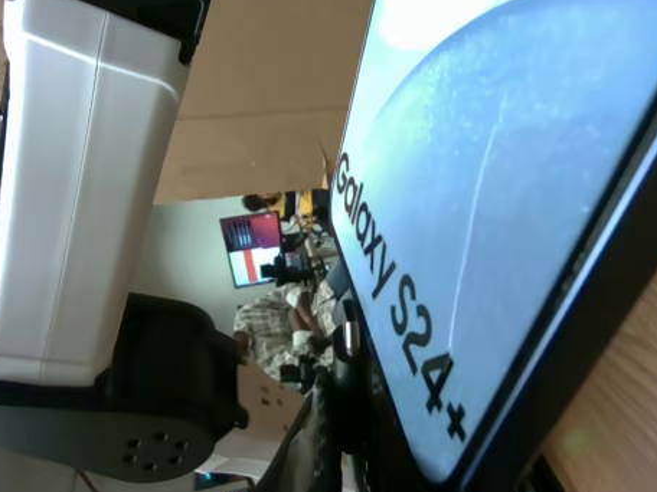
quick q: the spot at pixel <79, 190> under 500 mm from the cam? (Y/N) Y
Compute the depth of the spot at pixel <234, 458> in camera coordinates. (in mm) approximately 286 mm
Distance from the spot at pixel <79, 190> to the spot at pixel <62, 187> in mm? approximately 6 mm
